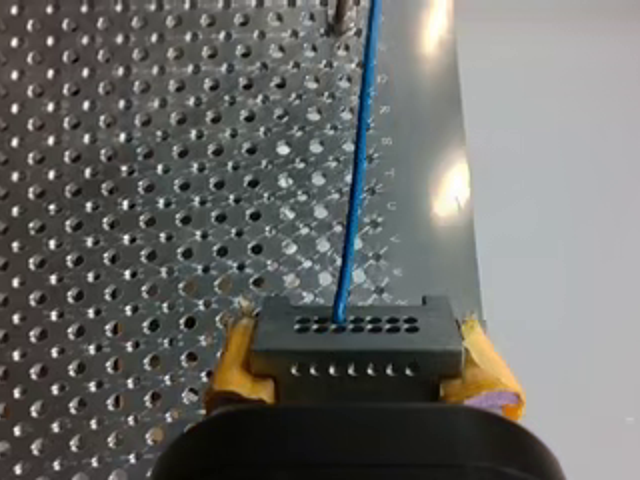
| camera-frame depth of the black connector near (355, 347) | 114 millimeters. |
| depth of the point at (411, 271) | 356 millimeters. |
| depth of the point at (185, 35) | 371 millimeters. |
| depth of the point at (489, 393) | 110 millimeters. |
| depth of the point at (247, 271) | 350 millimeters. |
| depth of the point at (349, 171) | 363 millimeters. |
